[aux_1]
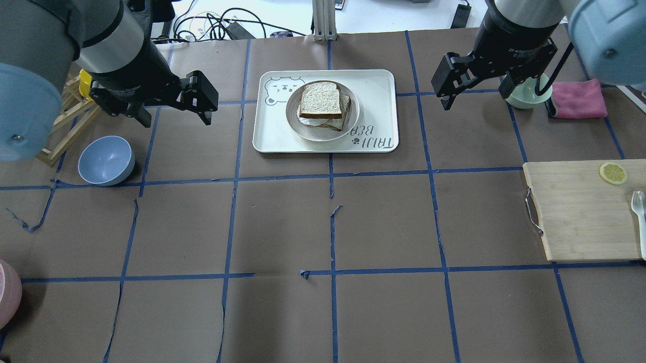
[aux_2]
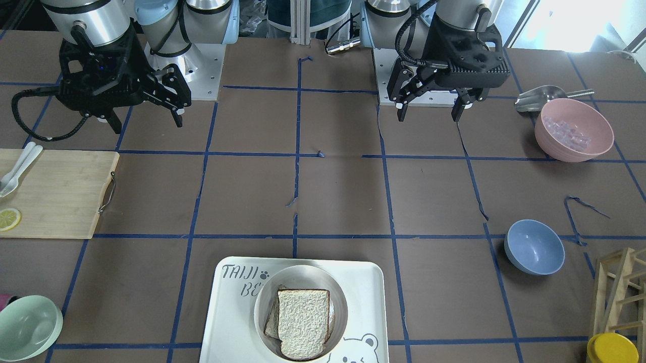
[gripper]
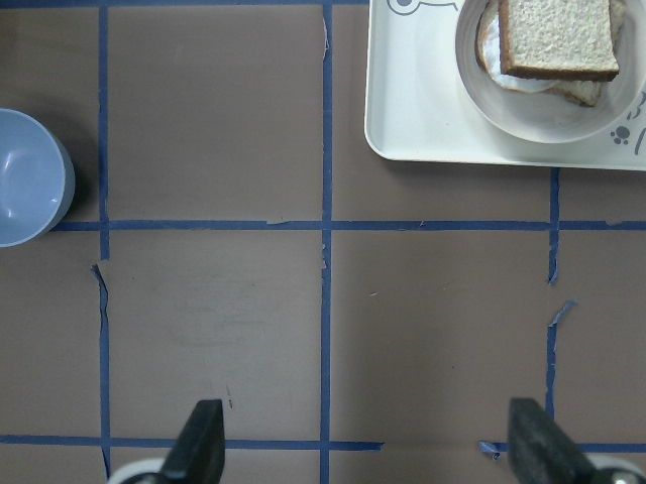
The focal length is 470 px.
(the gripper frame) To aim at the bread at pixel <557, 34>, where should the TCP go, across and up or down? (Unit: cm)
19.1 cm to the right, 21.3 cm up.
